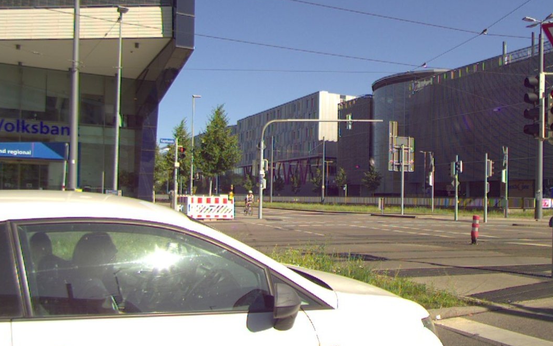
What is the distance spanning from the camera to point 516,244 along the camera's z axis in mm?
13774

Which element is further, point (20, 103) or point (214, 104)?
point (214, 104)

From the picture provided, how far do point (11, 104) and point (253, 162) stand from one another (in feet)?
50.1

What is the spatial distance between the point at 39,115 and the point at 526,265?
3409 cm

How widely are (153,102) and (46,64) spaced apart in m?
6.88

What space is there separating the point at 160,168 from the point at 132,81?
21109mm

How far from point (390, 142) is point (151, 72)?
1597 centimetres

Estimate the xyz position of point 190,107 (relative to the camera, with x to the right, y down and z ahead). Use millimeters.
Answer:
(-6634, -4853, 41118)

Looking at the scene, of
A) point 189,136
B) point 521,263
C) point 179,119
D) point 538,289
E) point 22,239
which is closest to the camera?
point 22,239

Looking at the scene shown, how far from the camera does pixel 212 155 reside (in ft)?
118

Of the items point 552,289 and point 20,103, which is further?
point 20,103

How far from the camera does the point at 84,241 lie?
8.57 feet

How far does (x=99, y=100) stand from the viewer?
37.9m

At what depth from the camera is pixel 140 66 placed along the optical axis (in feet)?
106

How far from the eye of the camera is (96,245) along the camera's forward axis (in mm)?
2822

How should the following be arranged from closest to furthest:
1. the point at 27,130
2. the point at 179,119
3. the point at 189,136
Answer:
1. the point at 27,130
2. the point at 189,136
3. the point at 179,119

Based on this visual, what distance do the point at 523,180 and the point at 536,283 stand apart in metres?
74.5

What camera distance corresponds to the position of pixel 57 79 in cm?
3305

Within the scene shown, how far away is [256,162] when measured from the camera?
92.4ft

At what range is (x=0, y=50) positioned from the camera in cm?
2955

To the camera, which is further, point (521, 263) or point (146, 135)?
point (146, 135)

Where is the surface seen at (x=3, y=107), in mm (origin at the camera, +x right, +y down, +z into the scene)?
(-15747, -3624, 31268)

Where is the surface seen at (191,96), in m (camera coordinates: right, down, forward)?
(-6.60, -5.74, 41.17)
